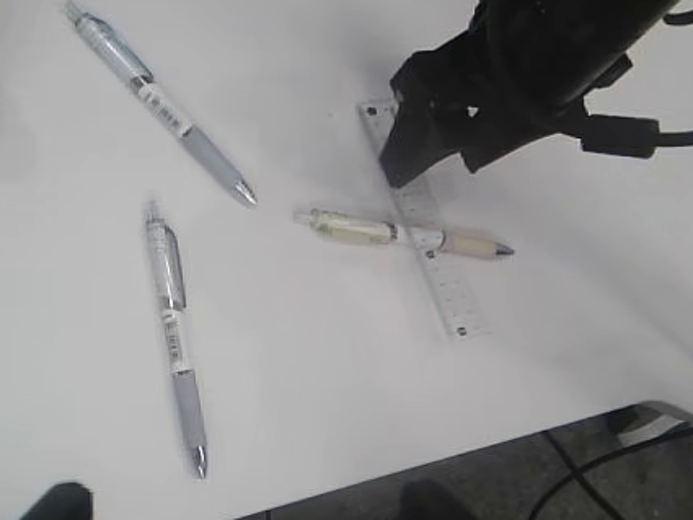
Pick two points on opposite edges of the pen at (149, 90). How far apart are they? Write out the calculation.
Real size ≈ 15.1 cm
Edge pixels: (68, 2), (255, 203)
Size in the image = √((255 − 68)² + (203 − 2)²) = 275 px
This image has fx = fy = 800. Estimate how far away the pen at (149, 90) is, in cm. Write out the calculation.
Distance = focal length × real size ÷ size in the image = 800 × 15.1 ÷ 275 = 43.9 cm
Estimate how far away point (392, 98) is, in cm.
50.7
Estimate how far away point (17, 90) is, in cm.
42.4
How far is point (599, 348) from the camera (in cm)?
52.1
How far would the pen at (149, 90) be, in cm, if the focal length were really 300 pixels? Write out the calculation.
Distance = focal length × real size ÷ size in the image = 300 × 15.1 ÷ 275 = 16.5 cm
